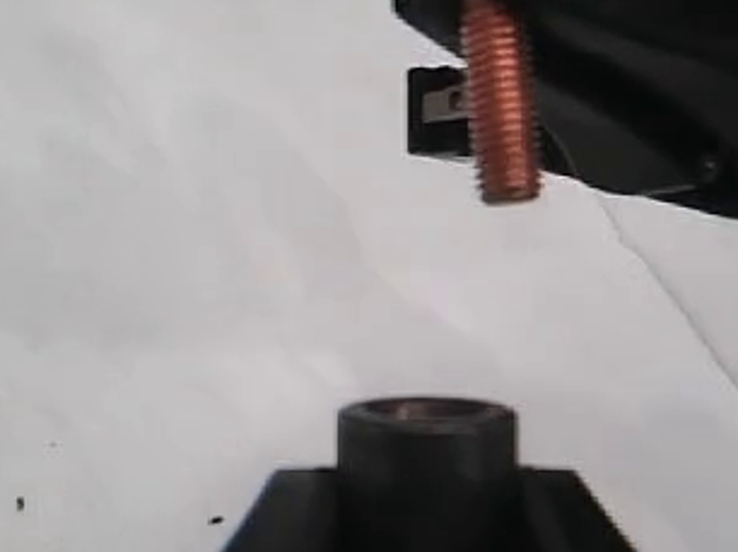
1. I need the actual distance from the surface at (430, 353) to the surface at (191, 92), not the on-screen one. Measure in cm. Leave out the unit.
14.7
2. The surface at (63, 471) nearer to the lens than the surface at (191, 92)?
yes
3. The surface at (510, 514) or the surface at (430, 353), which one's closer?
surface at (510, 514)
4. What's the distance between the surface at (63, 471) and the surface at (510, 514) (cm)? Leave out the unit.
23.6
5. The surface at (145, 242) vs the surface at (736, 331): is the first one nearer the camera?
yes
